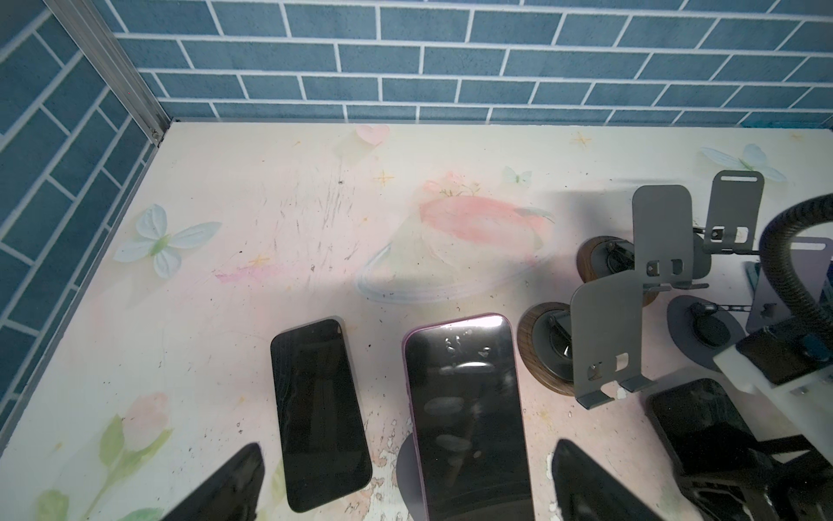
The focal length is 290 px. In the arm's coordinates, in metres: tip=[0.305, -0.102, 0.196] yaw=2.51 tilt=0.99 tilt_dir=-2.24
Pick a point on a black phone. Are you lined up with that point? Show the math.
Black phone: at (328, 469)
Spot straight below the gripper: (390, 463)
Gap right in the image ≈ -0.054 m
Gap up in the image ≈ -0.004 m
Image right, in the arm's axes = (cos(yaw), sin(yaw)) = (cos(2.51), sin(2.51)) = (-0.807, 0.590)
Image up, in the arm's axes = (-sin(yaw), cos(yaw)) = (-0.590, -0.807)
Move = gap right × image right + gap up × image up = -0.054 × (-0.807, 0.590) + (-0.004) × (-0.590, -0.807) = (0.046, -0.029) m
Target = tip + move = (0.305, -0.102) + (0.046, -0.029) = (0.351, -0.131) m
Distance to move = √(0.046² + (-0.029)²) = 0.054 m
Lined up (within 0.02 m)? 0.054 ≥ 0.02, so no
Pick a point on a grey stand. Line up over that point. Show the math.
Grey stand: at (605, 306)
Spot straight below the gripper: (390, 463)
Gap right in the image ≈ 0.174 m
Gap up in the image ≈ 0.101 m
Image right, in the arm's axes = (cos(yaw), sin(yaw)) = (cos(2.51), sin(2.51)) = (-0.807, 0.590)
Image up, in the arm's axes = (-sin(yaw), cos(yaw)) = (-0.590, -0.807)
Move = gap right × image right + gap up × image up = 0.174 × (-0.807, 0.590) + 0.101 × (-0.590, -0.807) = (-0.200, 0.021) m
Target = tip + move = (0.305, -0.102) + (-0.200, 0.021) = (0.105, -0.081) m
Distance to move = √((-0.200)² + 0.021²) = 0.201 m
Already lined up (within 0.02 m)? 0.201 ≥ 0.02, so no
